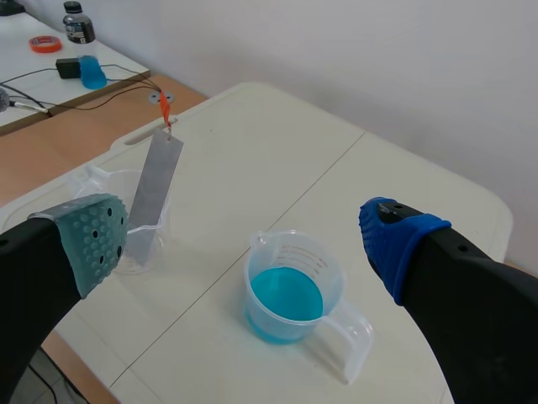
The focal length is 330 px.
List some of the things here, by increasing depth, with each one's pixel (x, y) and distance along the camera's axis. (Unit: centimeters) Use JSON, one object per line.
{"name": "measuring cup", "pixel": [145, 243], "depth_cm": 33.0}
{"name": "measuring cup", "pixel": [293, 249], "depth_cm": 33.3}
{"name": "plastic bottle", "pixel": [79, 29], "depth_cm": 82.9}
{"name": "black power adapter", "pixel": [68, 68], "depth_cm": 94.7}
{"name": "orange tape roll", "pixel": [45, 44], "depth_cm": 105.6}

